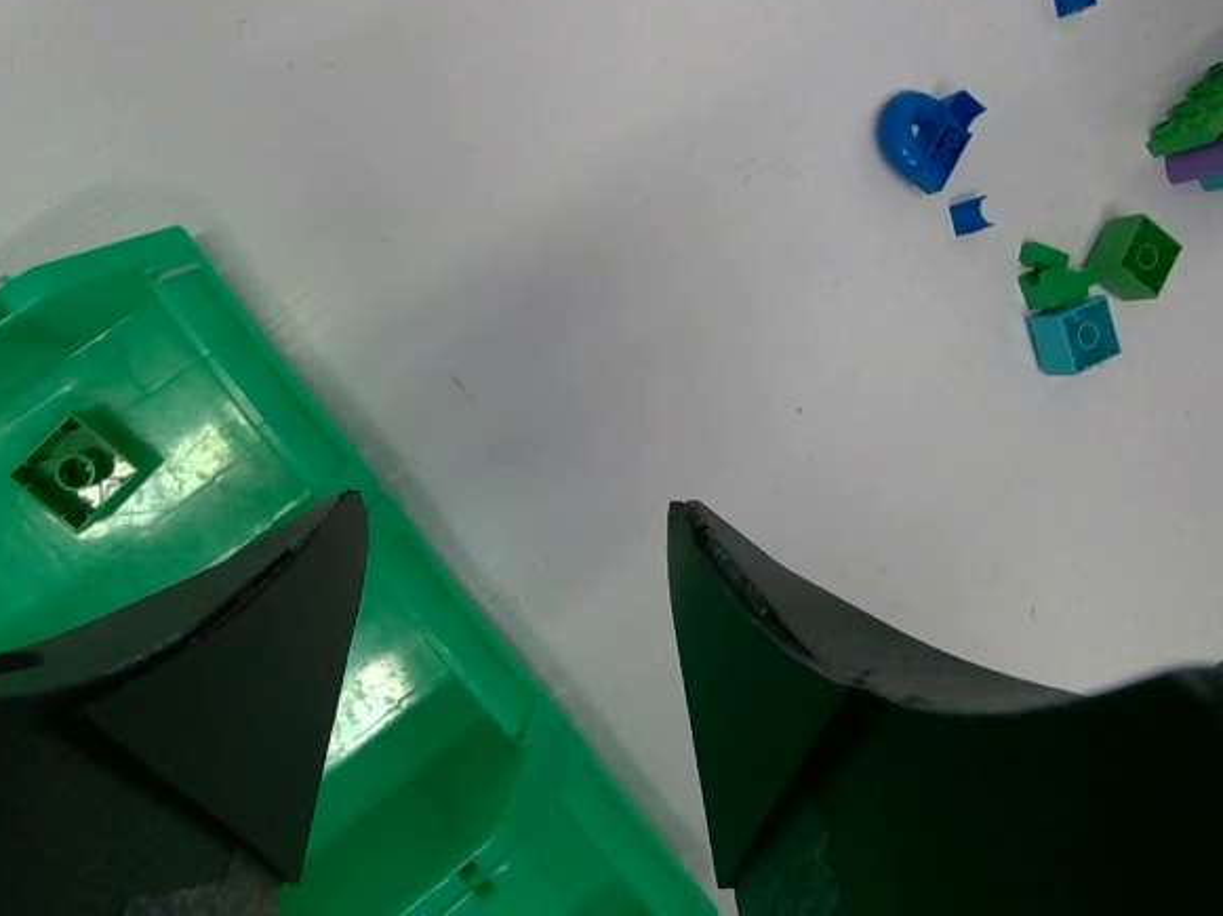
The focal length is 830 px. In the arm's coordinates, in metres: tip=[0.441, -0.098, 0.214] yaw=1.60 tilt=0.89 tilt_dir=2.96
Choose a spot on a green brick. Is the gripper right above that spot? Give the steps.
Green brick: at (83, 470)
Spot straight below the gripper: (418, 449)
Offset right in the picture: about -0.124 m
Offset up in the picture: about -0.005 m
Picture right, in the arm's axes = (cos(yaw), sin(yaw)) = (cos(1.60), sin(1.60)) = (-0.029, 1.000)
Picture up, in the arm's axes = (-sin(yaw), cos(yaw)) = (-1.000, -0.029)
Move = offset right * picture right + offset up * picture up = -0.124 * (-0.029, 1.000) + (-0.005) * (-1.000, -0.029) = (0.009, -0.124) m
New position = tip + move = (0.441, -0.098) + (0.009, -0.124) = (0.450, -0.222) m
Distance to move = sqrt(0.009^2 + (-0.124)^2) = 0.124 m
Lined up (within 0.02 m)? 0.124 >= 0.02, so no
